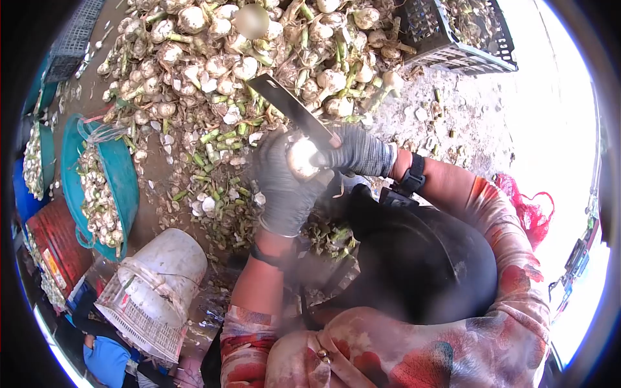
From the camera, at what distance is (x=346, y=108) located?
16.65 inches

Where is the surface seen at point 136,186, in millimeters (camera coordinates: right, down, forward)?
(-577, -38, 464)

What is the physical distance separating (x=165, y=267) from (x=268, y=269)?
36.7 cm

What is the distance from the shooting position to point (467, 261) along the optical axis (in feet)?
0.419

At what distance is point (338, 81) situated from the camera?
0.352 m

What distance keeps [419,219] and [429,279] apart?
76mm

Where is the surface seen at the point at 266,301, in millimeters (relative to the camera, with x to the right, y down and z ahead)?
(-74, 170, 290)

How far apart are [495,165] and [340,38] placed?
736 mm

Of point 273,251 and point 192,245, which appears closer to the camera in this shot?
point 273,251

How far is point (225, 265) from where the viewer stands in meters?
0.629

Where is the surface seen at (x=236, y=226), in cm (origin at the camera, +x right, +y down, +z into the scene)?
(-21.5, 8.1, 53.3)

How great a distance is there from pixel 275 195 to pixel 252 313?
7.35 inches

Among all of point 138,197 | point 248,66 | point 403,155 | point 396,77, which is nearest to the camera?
point 403,155

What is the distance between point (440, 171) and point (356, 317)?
0.774 ft

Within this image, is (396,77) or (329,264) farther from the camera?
(329,264)

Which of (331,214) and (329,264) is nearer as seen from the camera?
(331,214)

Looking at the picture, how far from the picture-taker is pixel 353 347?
148 mm

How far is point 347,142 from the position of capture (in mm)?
284

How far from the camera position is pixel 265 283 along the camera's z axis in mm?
287

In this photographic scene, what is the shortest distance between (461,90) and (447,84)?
6.3 centimetres

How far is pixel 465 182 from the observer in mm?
235

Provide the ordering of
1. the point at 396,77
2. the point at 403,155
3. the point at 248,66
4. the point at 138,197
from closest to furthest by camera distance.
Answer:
the point at 403,155, the point at 248,66, the point at 396,77, the point at 138,197

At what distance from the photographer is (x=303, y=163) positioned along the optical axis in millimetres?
278
